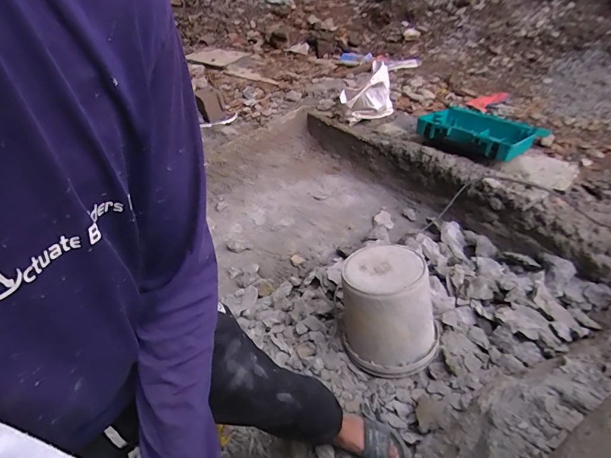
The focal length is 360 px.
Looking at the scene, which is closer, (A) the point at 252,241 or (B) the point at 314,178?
(A) the point at 252,241

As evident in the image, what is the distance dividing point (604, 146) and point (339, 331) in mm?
1724

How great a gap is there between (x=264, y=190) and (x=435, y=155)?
37.99 inches

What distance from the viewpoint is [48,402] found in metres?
0.275

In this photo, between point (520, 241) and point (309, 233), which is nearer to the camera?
point (520, 241)

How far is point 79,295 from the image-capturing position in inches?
9.90

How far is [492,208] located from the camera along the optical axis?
1.556m

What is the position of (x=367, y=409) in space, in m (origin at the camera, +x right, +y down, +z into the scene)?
(0.188, 0.546, 1.094)

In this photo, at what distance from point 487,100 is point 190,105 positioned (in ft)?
8.584

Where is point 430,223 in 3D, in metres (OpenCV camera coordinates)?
(0.608, -0.028, 1.755)

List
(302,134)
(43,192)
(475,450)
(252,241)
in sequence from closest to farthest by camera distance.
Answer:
(43,192), (475,450), (252,241), (302,134)

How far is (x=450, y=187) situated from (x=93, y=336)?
5.589 ft

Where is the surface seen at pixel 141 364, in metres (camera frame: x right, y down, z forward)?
(-0.174, 0.144, 0.383)

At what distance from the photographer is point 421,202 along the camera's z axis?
189.1cm

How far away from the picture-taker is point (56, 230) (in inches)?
8.40

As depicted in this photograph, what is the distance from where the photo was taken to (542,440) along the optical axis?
2.683ft

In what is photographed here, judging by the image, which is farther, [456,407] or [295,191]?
[295,191]

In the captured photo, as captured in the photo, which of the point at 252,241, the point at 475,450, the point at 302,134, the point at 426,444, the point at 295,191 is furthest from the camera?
the point at 302,134

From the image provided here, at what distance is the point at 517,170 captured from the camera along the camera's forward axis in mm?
1646

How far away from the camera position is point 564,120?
2.039 meters

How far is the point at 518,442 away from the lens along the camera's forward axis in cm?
82.6

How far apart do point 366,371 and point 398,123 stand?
1537mm

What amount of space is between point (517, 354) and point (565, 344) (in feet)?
0.485
